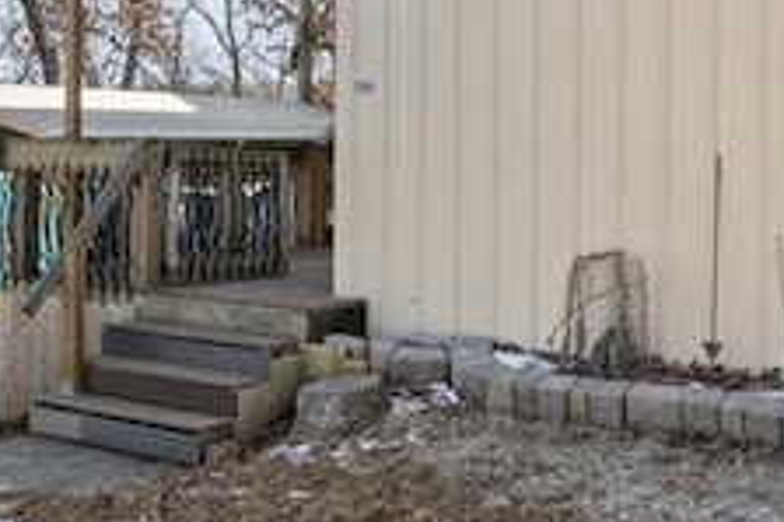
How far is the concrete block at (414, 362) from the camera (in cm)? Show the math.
Endpoints: (378, 366), (450, 366)
Actual span ≈ 32.6 cm
Span in pixels = 450 − 378 = 72 px
Focal length ≈ 1230 px
Depth = focal length × actual span / span in pixels = 1230 × 32.6 / 72 = 556.9 cm
